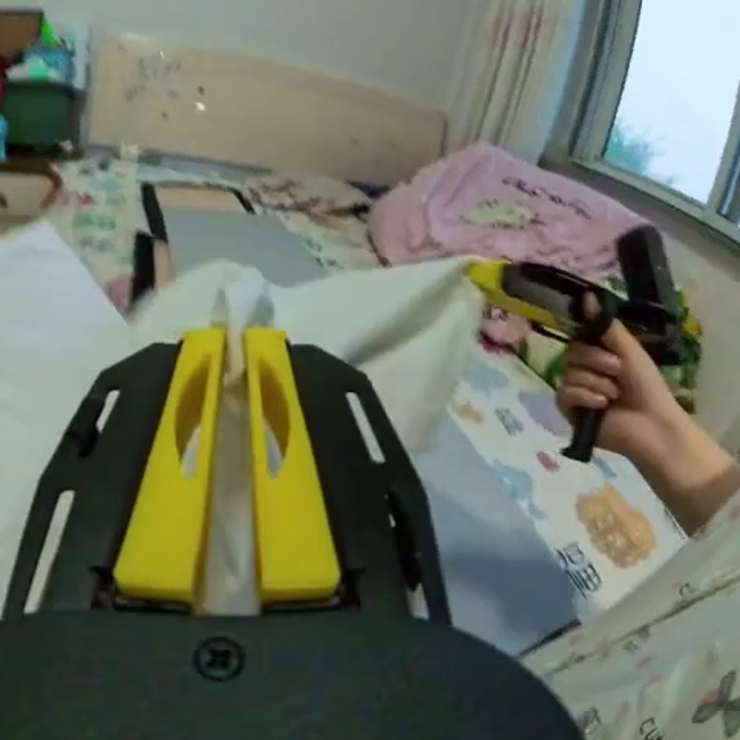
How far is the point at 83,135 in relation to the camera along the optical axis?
72.72 inches

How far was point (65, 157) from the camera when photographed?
162.4cm

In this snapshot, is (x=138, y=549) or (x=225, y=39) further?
(x=225, y=39)

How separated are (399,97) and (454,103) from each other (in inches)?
18.08

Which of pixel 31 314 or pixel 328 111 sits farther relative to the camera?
pixel 328 111

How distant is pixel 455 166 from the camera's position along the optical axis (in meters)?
1.909

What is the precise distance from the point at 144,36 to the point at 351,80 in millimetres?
1363

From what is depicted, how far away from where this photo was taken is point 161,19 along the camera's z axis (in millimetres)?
1743

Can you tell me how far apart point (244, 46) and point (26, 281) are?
2521 millimetres

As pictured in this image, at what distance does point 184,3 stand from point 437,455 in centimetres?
267.2

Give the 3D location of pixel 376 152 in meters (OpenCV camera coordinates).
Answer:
(0.112, -1.500, 2.822)

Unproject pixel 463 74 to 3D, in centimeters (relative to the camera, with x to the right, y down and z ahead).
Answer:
(82.4, -206.9, 272.2)

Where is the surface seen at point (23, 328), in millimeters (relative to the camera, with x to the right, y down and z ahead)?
(-367, -38, 357)

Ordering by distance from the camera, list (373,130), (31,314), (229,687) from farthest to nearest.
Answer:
(373,130) > (31,314) > (229,687)

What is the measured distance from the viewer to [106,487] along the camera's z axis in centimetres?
6.6

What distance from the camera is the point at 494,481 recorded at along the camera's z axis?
0.881 m

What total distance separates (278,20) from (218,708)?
2986 mm

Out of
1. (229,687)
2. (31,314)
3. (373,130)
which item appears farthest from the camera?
(373,130)

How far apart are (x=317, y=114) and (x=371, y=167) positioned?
550 millimetres

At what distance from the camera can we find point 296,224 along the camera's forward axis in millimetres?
1881

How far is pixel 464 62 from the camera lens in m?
2.683

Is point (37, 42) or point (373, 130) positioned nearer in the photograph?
point (37, 42)

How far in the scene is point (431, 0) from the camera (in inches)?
93.08
